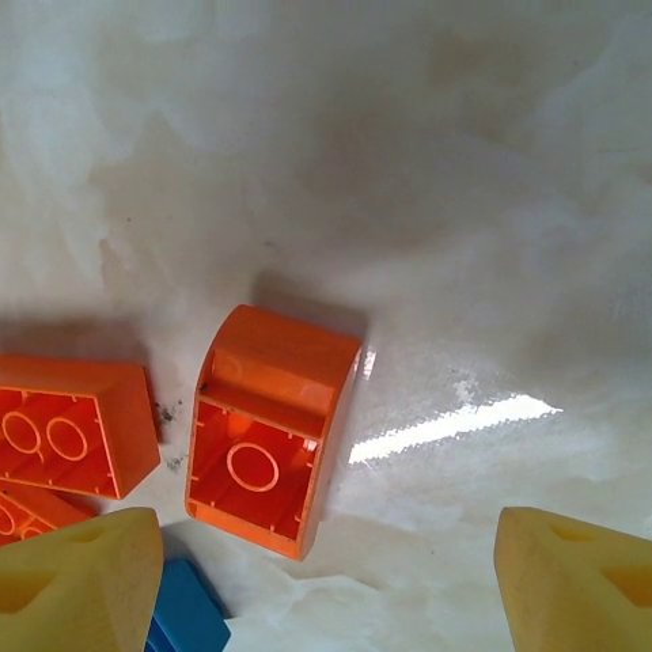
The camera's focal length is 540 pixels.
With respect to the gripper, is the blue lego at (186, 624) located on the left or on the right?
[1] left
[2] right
[1]
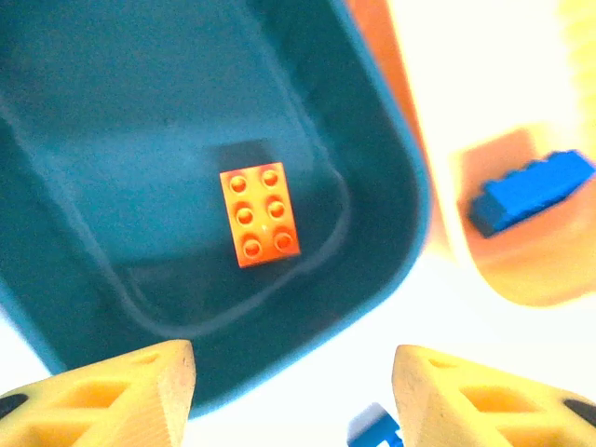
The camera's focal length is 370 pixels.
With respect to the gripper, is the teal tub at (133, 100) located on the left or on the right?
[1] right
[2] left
[2]
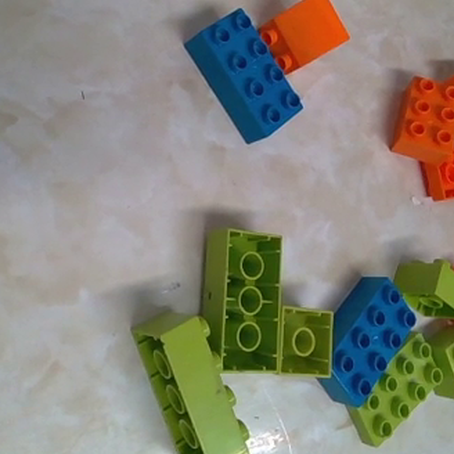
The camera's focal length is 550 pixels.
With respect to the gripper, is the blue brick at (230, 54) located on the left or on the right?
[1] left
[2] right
[2]
